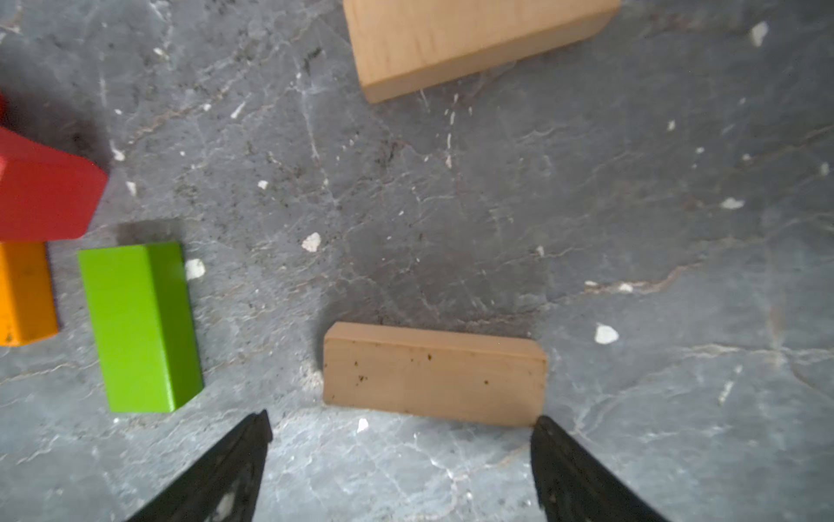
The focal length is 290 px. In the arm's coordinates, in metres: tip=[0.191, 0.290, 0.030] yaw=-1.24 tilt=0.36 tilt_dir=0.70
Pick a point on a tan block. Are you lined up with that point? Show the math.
Tan block: at (433, 375)
Going straight down, the gripper lands at: (398, 414)
Offset right in the picture ≈ 0.012 m
Offset up in the picture ≈ 0.014 m
Picture right, in the arm's axes = (cos(yaw), sin(yaw)) = (cos(-1.24), sin(-1.24)) = (0.325, -0.946)
Picture up, in the arm's axes = (-sin(yaw), cos(yaw)) = (0.946, 0.325)
Move = offset right · picture right + offset up · picture up = 0.012 · (0.325, -0.946) + 0.014 · (0.946, 0.325) = (0.017, -0.007) m
New position = tip + move = (0.191, 0.290) + (0.017, -0.007) = (0.208, 0.283) m
Distance to move = √(0.017² + (-0.007)²) = 0.018 m
Lined up (within 0.02 m)? 0.018 < 0.02, so yes
